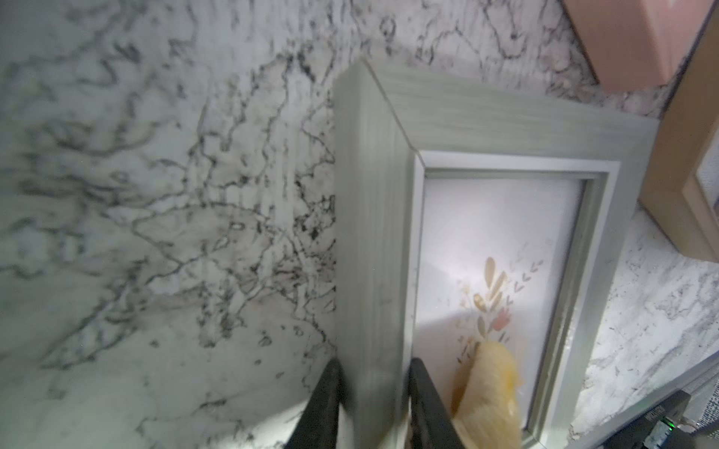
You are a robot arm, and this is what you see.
range to the spot at (x=223, y=431): 3.2 inches.
true distance the spot at (x=309, y=46) to the spot at (x=650, y=149): 5.5 inches.
the spot at (x=521, y=333) vs the spot at (x=258, y=161) farther: The spot at (x=521, y=333).
the spot at (x=88, y=332) camera depth: 2.4 inches.
